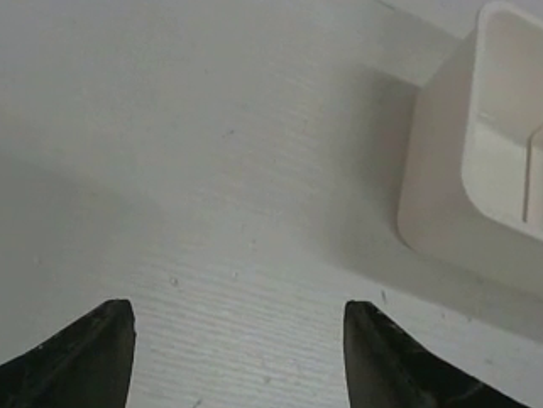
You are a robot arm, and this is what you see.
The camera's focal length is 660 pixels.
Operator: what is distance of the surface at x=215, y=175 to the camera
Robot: 10.5 in
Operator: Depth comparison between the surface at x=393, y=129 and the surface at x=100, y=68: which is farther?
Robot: the surface at x=393, y=129
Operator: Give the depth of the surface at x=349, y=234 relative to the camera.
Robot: 11.0 in
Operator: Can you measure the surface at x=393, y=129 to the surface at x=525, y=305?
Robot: 4.0 in
